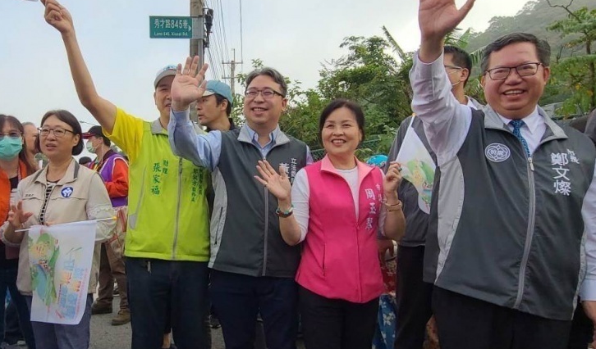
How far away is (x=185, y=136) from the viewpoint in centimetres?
251

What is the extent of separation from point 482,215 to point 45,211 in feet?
7.62

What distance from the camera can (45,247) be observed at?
2.54 meters

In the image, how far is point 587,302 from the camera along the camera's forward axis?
2202 mm

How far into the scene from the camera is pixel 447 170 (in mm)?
2175

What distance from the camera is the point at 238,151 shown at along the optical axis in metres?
2.77

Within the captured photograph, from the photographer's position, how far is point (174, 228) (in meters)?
2.69

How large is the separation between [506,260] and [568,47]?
4619 mm

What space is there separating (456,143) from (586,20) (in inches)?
174

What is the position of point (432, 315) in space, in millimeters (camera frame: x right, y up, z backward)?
(920, -984, -3390)

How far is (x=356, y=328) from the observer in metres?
2.55

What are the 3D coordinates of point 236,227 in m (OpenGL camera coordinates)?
(-0.35, -0.30, -2.66)

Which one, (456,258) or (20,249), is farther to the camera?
(20,249)

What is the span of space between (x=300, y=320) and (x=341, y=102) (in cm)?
131

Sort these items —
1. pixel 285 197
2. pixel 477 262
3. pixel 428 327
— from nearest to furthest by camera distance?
pixel 477 262, pixel 285 197, pixel 428 327

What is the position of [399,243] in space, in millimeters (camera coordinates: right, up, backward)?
(657, -463, -3221)

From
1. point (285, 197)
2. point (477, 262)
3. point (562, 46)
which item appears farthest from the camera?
point (562, 46)

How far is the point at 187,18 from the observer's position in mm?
7013

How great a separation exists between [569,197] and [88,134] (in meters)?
5.29

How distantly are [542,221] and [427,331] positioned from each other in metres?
2.18

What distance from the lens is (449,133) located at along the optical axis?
216 cm

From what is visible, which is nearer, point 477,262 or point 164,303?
point 477,262

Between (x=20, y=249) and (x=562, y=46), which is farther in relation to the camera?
(x=562, y=46)
